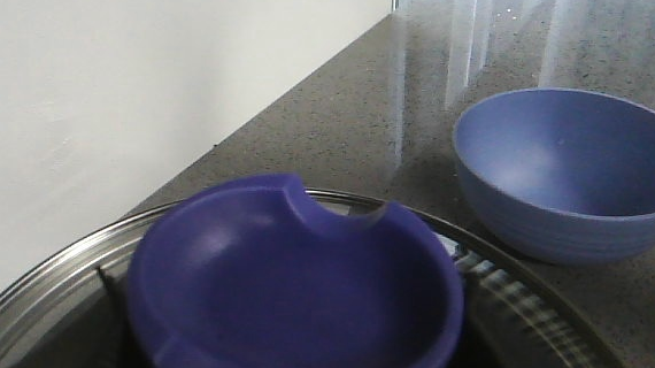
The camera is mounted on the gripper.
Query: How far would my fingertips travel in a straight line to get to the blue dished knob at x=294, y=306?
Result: roughly 1.2 cm
